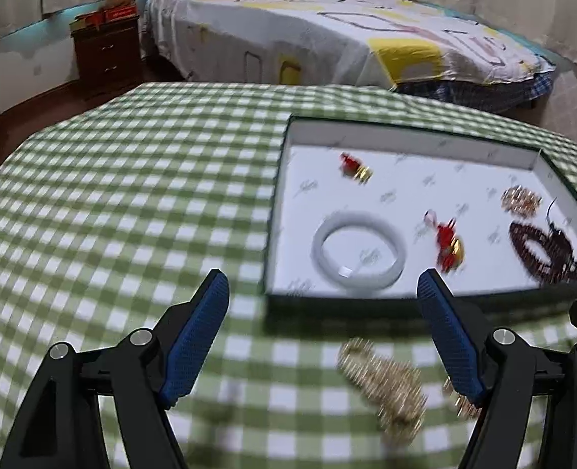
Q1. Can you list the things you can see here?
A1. I can see a checked cloth, a shallow tray with a white inside, a white ring, several small red, gold and dark trinkets, sparkly pieces on the cloth, black gripper fingers, and a patterned covering in the background.

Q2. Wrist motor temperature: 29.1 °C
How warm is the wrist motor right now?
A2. The wrist motor is at 29.1 °C.

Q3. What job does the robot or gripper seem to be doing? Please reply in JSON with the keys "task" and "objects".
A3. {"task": "apparently sorting small ornaments between the cloth and the tray", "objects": ["small ornaments", "tray", "cloth"]}

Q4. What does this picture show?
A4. It shows a close-up view from a gripper over a table with a checked cloth, where small jewellery-like ornaments lie in and in front of a shallow tray.

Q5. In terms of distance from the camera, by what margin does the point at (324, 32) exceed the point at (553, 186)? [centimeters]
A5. 24.3 centimetres behind.

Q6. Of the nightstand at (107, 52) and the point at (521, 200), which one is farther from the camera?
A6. That's the nightstand.

